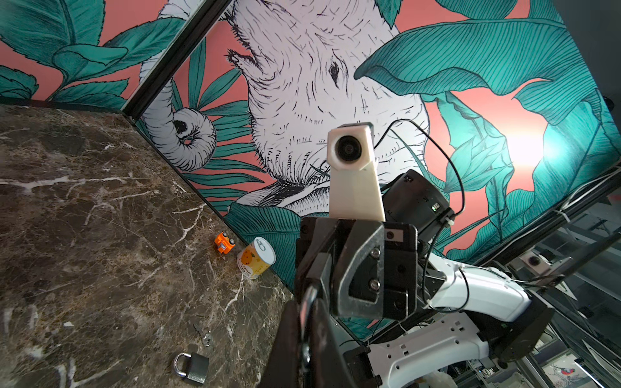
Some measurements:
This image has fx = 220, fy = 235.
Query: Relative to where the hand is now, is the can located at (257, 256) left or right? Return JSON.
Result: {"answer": "left"}
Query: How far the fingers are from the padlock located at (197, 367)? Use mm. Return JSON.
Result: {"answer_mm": 327}
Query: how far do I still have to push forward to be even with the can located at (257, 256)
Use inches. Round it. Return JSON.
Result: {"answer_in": 13}
